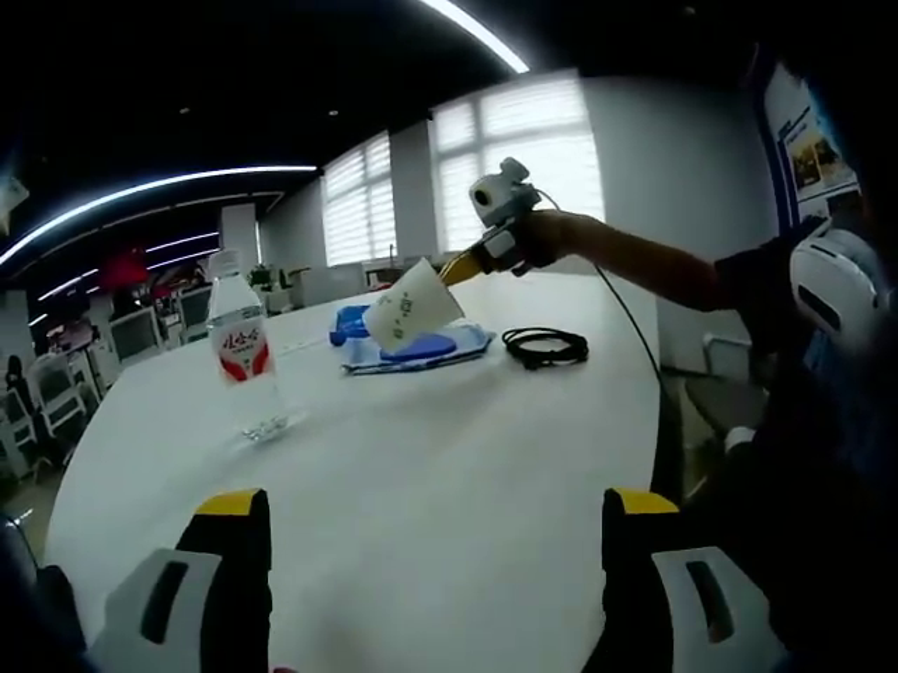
**Question:** If I crop a thin strip at a time from the right side, which of the bottle at pixel <239, 340> or the paper cup stays in the picture longer?
**Answer:** The bottle

**Question:** Suppose a coordinate system puts the bottle at pixel <239, 340> at a lower x than the paper cup. Toward which image side, right or left, does x increase?
**Answer:** Right

